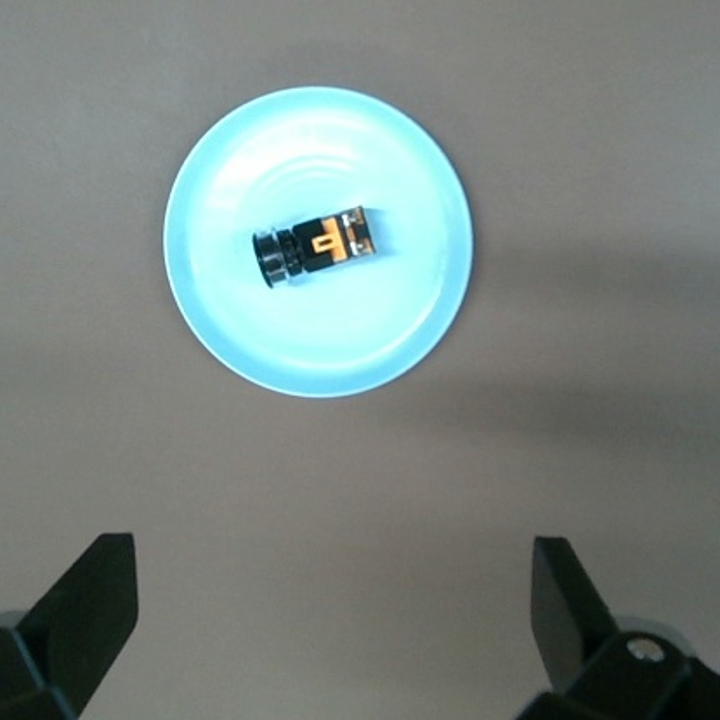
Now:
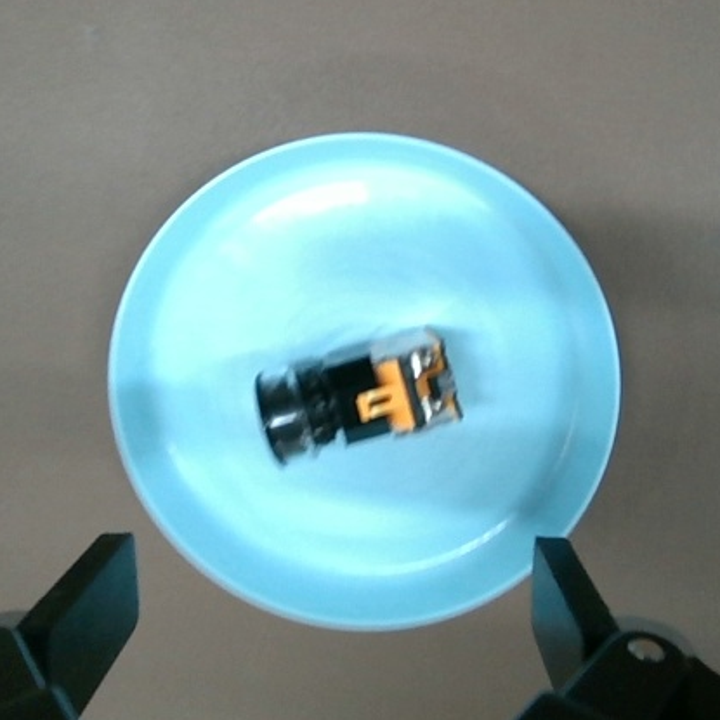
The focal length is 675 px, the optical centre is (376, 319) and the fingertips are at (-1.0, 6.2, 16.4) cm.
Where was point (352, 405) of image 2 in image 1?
[309, 244]
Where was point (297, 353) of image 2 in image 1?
[278, 226]
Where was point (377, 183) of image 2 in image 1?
[325, 118]
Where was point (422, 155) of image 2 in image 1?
[351, 100]
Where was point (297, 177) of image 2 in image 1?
[275, 116]
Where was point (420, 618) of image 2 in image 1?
[361, 389]
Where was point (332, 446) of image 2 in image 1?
[300, 275]
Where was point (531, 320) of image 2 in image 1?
[419, 201]
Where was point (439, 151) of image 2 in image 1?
[360, 97]
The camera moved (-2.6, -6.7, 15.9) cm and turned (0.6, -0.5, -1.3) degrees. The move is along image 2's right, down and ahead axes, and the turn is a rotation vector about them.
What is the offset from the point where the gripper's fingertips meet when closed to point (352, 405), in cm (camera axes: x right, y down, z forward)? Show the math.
In image 1: (309, 244)
Lens distortion: small
Corrected for the turn = (309, 244) rotated by (-0.6, 0.5, 1.3) degrees = (317, 250)
Parallax in y = 250 - 405 = -155 px
Pixels from centre = 250 - 319 = -69 px
Depth = (focal length * move down - pixels from centre * move ahead) / parallax = (675 * (-6.7) - (-69) * 15.9) / (-155) = (-4522.5 - (-1097.1)) / (-155) = -3425.4 / (-155) = 22.1 cm
Right of the camera = (x - centre x) * depth / focal length = (352 - 376) * 22.1 / 675 = -0.8 cm
Down from the camera = (y - centre y) * depth / focal length = (405 - 319) * 22.1 / 675 = 2.8 cm
From the fingertips = (right, down, depth) - fingertips = (-0.8, 2.8, 22.1) - (-1.0, 6.2, 16.4) = (0.2, -3.4, 5.7) cm
Is that point where the fingertips would close? no
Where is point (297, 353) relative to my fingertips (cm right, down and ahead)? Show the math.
In image 1: (278, 226)
Lens distortion: small
Corrected for the turn = (278, 226) rotated by (-0.6, 0.5, 1.3) degrees = (286, 231)
Parallax in y = 231 - 353 = -122 px
Pixels from centre = 231 - 319 = -88 px
Depth = (focal length * move down - pixels from centre * move ahead) / parallax = (675 * (-6.7) - (-88) * 15.9) / (-122) = (-4522.5 - (-1399.2)) / (-122) = -3123.3 / (-122) = 25.6 cm
Right of the camera = (x - centre x) * depth / focal length = (297 - 376) * 25.6 / 675 = -3.0 cm
Down from the camera = (y - centre y) * depth / focal length = (353 - 319) * 25.6 / 675 = 1.3 cm
From the fingertips = (right, down, depth) - fingertips = (-3.0, 1.3, 25.6) - (-1.0, 6.2, 16.4) = (-2.0, -4.9, 9.2) cm
Is that point where the fingertips would close? no
